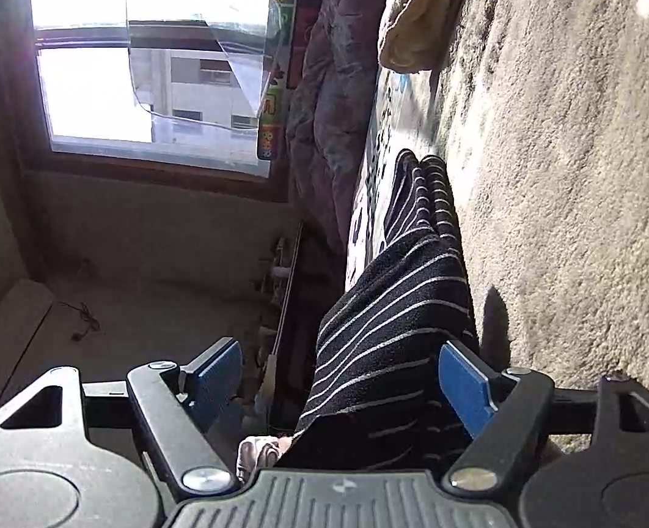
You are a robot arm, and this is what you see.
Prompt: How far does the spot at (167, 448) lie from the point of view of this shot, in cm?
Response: Maybe 6.6 centimetres.

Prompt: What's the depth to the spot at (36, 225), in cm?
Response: Roughly 240.1 centimetres.

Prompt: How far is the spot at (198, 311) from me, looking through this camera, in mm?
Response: Roughly 2512 millimetres.

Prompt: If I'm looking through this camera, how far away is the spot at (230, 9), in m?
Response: Depth: 1.553 metres.

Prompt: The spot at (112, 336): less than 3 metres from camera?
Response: yes

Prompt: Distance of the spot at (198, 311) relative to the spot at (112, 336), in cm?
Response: The distance is about 52.2 centimetres.

